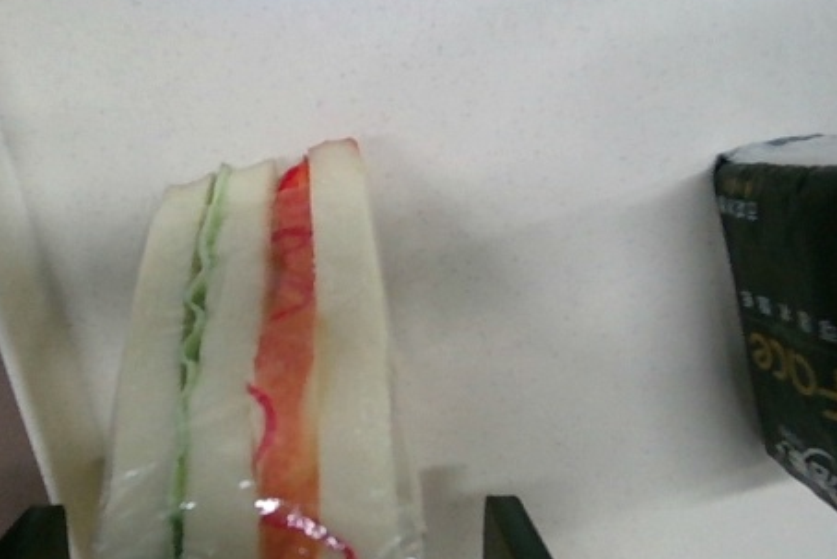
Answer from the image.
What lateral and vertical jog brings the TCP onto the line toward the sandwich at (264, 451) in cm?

0.5 cm left / 3.4 cm up

